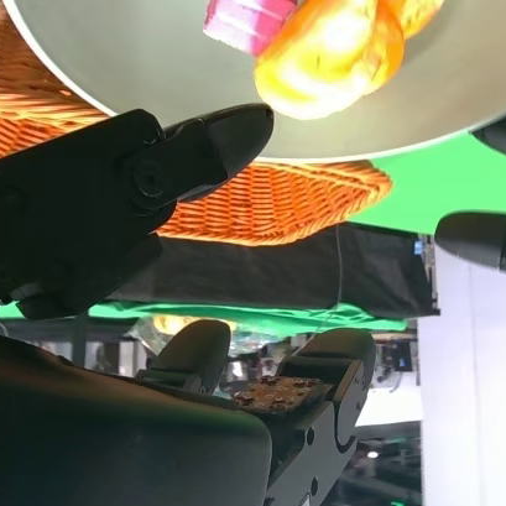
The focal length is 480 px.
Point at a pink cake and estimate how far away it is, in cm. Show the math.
Pixel: (246, 19)
Edges: (203, 28), (281, 28)
Apparent size = 281 - 203 = 78 px
Real size ~ 3.2 cm
Depth = focal length * real size / apparent size = 480 * 3.2 / 78 = 19.7 cm
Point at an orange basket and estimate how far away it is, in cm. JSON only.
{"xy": [259, 204], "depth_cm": 47.3}
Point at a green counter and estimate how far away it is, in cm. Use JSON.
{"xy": [443, 173], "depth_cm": 53.1}
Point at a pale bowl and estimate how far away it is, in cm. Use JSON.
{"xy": [505, 74], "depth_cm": 20.9}
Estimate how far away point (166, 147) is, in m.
0.083
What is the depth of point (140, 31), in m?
0.211
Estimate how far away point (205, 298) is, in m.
0.925
